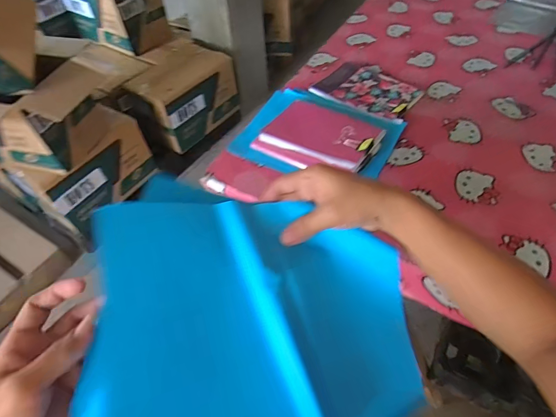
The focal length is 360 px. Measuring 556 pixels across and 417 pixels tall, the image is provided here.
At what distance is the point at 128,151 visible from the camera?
5.069ft

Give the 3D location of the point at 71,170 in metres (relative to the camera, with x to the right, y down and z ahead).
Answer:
(-0.753, -0.140, 1.329)

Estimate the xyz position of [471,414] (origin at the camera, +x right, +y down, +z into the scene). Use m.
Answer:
(0.597, 0.637, 1.107)

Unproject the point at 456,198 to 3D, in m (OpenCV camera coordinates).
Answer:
(0.323, -0.019, 0.647)

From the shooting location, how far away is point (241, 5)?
1792 millimetres

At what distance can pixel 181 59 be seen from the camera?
1.868 m

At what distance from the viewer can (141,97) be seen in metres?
1.659

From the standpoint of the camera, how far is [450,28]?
1.040 metres

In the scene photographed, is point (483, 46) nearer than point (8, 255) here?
Yes

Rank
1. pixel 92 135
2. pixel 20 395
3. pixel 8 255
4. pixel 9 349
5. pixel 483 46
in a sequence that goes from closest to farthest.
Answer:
pixel 20 395, pixel 9 349, pixel 483 46, pixel 92 135, pixel 8 255

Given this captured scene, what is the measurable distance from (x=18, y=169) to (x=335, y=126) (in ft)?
3.977

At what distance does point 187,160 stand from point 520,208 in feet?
5.137

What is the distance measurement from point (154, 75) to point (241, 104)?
1.542 ft

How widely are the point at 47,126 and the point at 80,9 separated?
3.564 ft

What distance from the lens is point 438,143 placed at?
0.745 m

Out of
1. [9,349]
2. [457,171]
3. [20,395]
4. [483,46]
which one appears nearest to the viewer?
[20,395]

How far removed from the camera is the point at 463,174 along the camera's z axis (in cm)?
68.5

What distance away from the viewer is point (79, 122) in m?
1.296

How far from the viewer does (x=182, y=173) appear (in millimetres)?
1894

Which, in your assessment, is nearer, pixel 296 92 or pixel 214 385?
pixel 296 92

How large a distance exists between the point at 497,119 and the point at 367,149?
1.085ft

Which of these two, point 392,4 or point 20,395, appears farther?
point 392,4

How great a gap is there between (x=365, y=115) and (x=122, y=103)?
1.396 metres
